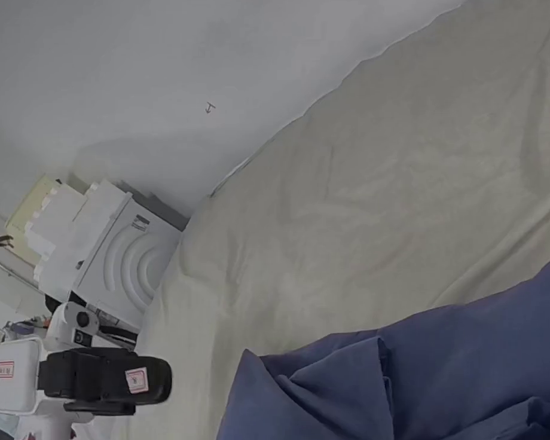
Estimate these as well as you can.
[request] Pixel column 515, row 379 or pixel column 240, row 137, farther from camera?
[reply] pixel column 240, row 137
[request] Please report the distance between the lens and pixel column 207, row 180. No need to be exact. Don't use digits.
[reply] one thousand six hundred forty-three millimetres
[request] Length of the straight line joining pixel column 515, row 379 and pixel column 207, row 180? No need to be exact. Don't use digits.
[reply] one thousand six hundred five millimetres
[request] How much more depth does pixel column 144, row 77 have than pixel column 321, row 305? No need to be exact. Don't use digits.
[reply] nine hundred seventy-six millimetres
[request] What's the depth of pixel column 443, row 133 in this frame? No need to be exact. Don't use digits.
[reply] three hundred seventy-seven millimetres
